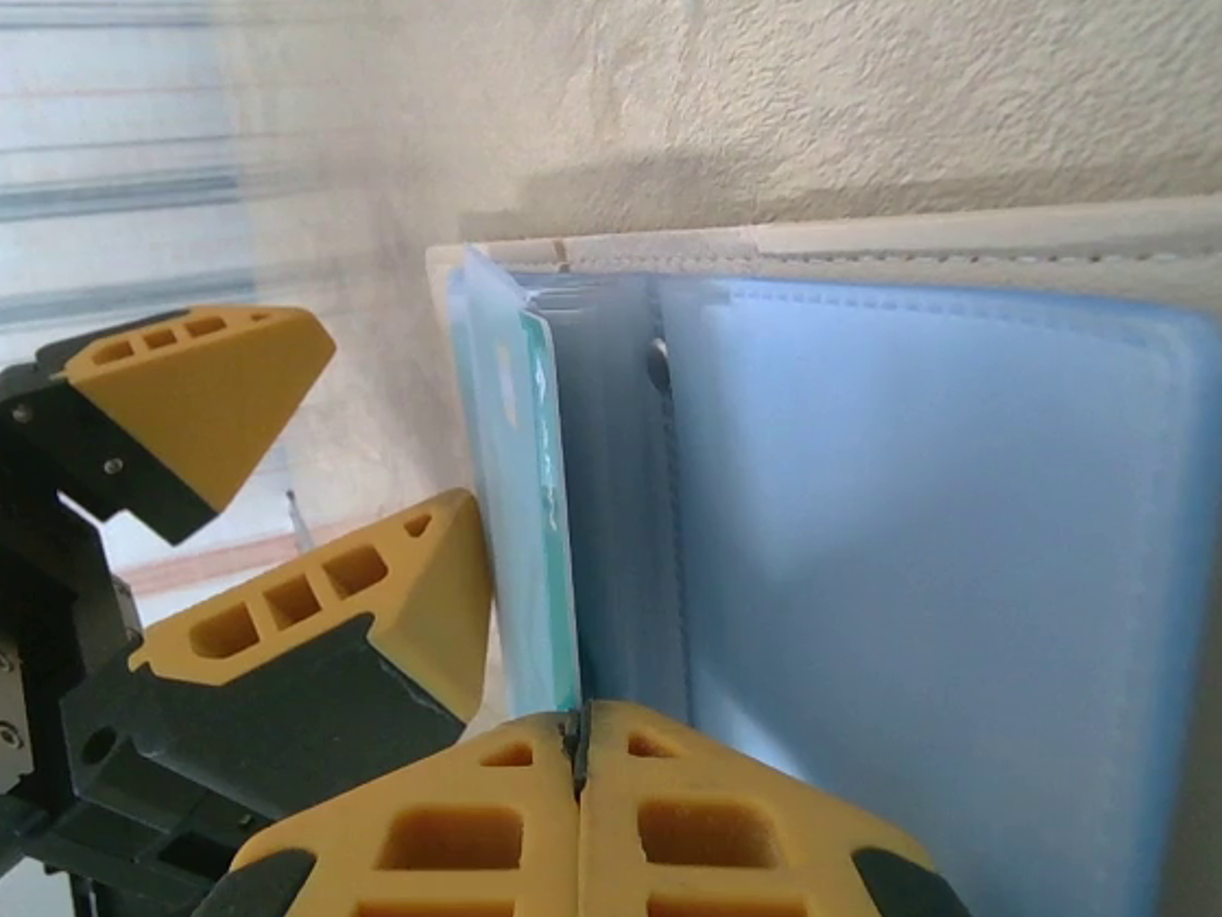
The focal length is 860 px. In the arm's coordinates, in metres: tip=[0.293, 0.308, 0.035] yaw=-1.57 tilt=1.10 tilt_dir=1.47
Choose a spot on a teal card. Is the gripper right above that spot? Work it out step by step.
Teal card: at (535, 487)
Spot straight below the gripper: (749, 690)
Error right in the image ≈ -0.018 m
Error up in the image ≈ 0.023 m
Image right, in the arm's axes = (cos(yaw), sin(yaw)) = (cos(-1.57), sin(-1.57)) = (0.001, -1.000)
Image up, in the arm's axes = (-sin(yaw), cos(yaw)) = (1.000, 0.001)
Move = error right · image right + error up · image up = -0.018 · (0.001, -1.000) + 0.023 · (1.000, 0.001) = (0.023, 0.018) m
Target = tip + move = (0.293, 0.308) + (0.023, 0.018) = (0.316, 0.326) m
Distance to move = √(0.023² + 0.018²) = 0.029 m
Lined up (within 0.02 m)? 0.029 ≥ 0.02, so no
